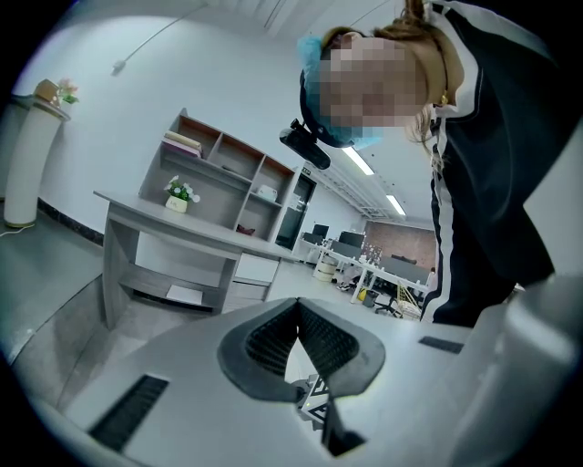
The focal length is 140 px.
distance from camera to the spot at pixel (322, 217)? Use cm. Approx. 468.2 cm.
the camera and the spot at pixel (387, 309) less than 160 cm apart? No.
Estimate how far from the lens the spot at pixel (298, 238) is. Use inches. Approx. 177.0 in.
